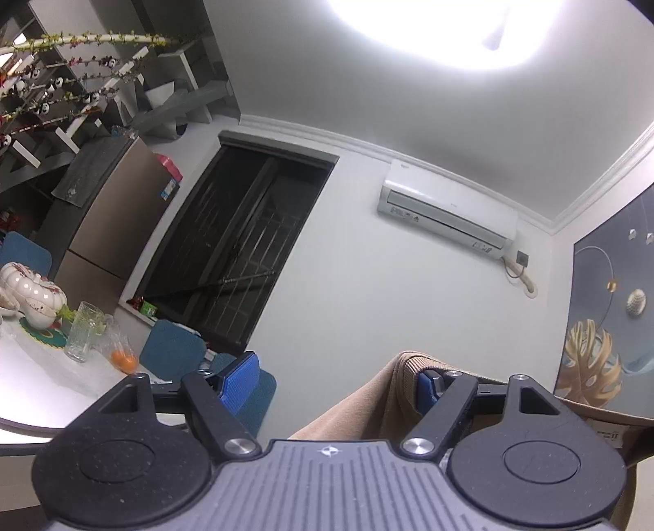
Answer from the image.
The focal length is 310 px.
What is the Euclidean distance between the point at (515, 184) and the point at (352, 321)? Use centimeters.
Roughly 132.0 cm.
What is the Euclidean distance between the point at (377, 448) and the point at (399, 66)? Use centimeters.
Roughly 163.3 cm.
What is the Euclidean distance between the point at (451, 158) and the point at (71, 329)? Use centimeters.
Roughly 200.9 cm.
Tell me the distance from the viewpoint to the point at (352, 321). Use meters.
1.633 m.
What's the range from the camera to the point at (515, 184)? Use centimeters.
Roughly 157.1 cm.
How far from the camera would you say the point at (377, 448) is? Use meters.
Looks like 0.060 m.
